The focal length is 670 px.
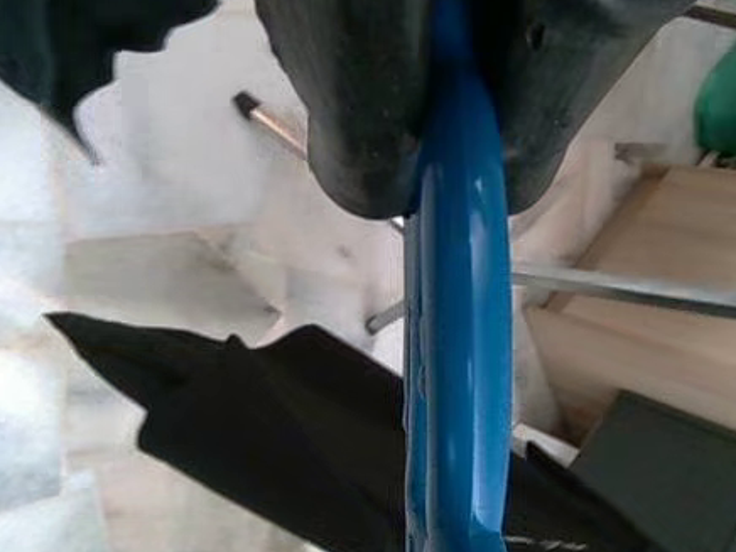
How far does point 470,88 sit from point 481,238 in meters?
0.015

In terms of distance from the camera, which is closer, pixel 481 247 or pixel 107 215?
pixel 481 247

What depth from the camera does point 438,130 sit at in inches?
2.66

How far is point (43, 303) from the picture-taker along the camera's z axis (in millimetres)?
893

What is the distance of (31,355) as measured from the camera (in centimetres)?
90.2

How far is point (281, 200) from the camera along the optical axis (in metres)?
1.070

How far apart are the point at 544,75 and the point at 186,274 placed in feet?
3.224

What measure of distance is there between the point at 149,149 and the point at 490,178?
923mm

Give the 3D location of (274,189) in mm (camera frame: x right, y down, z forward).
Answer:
(-145, -137, 1059)

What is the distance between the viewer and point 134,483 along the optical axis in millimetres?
1040

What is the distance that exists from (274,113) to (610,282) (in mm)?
579

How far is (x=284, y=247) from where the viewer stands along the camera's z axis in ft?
3.612

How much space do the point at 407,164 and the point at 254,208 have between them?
991 millimetres

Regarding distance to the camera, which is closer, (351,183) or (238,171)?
(351,183)

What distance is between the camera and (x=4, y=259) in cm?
84.9

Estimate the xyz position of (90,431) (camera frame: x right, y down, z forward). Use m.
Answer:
(-0.390, 0.218, 0.977)

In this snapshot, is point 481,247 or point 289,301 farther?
point 289,301

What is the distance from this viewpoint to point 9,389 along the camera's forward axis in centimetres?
89.9

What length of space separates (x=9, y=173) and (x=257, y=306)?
407 millimetres

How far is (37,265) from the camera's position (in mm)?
876

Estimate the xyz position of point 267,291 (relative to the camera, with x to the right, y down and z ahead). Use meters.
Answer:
(-0.161, 0.023, 1.101)
